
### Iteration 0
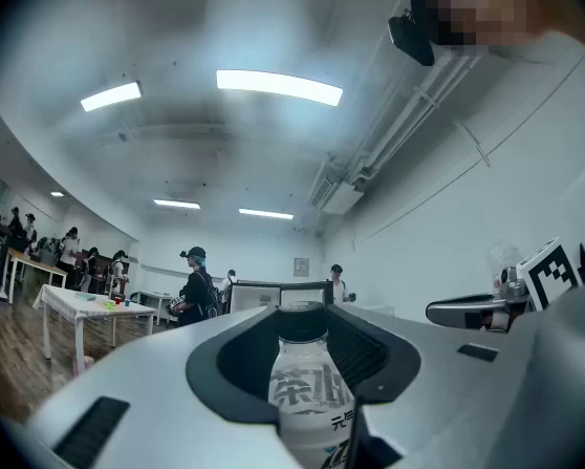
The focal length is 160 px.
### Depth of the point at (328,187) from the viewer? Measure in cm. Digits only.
261

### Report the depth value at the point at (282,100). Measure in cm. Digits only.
179

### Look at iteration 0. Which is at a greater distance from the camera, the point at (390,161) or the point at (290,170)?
point at (290,170)


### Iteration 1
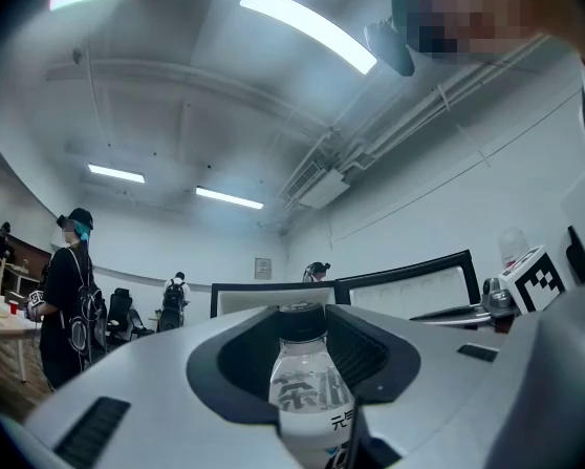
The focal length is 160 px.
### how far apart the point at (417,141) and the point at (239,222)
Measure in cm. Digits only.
419

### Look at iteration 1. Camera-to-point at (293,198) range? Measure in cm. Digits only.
293

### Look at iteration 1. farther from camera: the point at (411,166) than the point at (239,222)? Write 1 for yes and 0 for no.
0

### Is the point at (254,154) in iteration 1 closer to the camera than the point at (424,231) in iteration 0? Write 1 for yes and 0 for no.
0

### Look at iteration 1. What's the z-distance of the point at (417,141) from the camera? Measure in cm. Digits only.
162

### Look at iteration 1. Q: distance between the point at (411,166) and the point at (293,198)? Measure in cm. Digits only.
204

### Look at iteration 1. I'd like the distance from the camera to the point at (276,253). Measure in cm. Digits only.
452

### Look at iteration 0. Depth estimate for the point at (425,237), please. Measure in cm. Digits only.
154

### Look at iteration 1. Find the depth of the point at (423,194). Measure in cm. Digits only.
156

